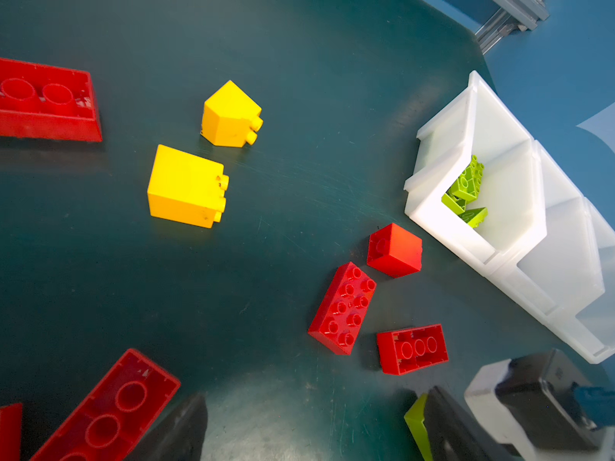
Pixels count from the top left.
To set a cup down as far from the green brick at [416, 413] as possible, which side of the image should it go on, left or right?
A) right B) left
B
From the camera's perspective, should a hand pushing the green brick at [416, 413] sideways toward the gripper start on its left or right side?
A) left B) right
B
